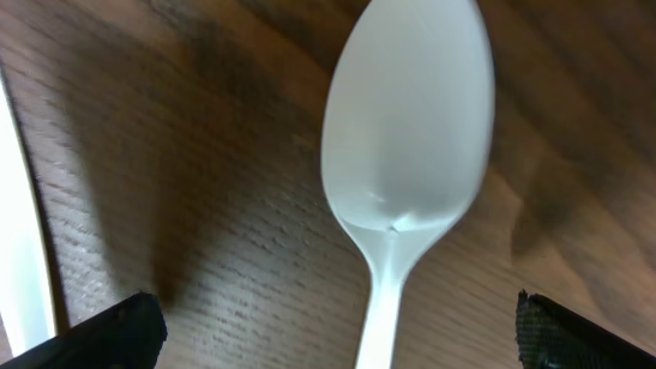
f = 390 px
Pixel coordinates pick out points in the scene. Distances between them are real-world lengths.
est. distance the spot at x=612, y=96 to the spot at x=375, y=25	62 millimeters
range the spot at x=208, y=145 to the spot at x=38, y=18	38 millimeters
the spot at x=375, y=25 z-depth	78 millimeters
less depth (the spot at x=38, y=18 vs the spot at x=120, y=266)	the spot at x=38, y=18
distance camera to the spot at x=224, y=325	109 millimeters
